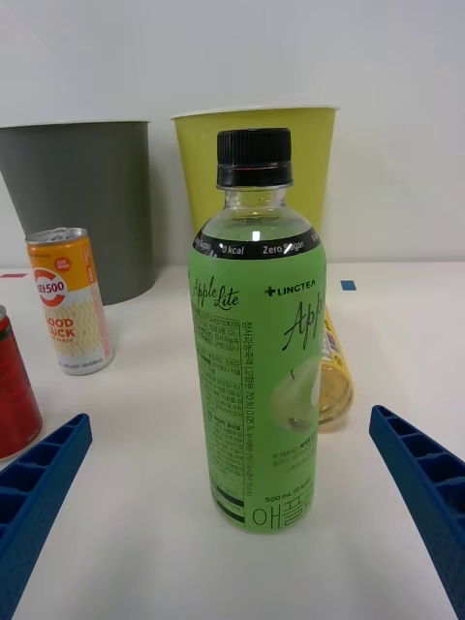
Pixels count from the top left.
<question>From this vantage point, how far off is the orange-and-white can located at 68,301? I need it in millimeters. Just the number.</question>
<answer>333</answer>
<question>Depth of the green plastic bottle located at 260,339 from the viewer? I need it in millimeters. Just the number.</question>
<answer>159</answer>
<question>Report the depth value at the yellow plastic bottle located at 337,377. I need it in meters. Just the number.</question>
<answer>0.263</answer>
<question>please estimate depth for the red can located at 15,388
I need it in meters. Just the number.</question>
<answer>0.265</answer>
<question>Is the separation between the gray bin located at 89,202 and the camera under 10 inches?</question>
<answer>no</answer>
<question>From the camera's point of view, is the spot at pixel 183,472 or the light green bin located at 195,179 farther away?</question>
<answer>light green bin located at 195,179</answer>
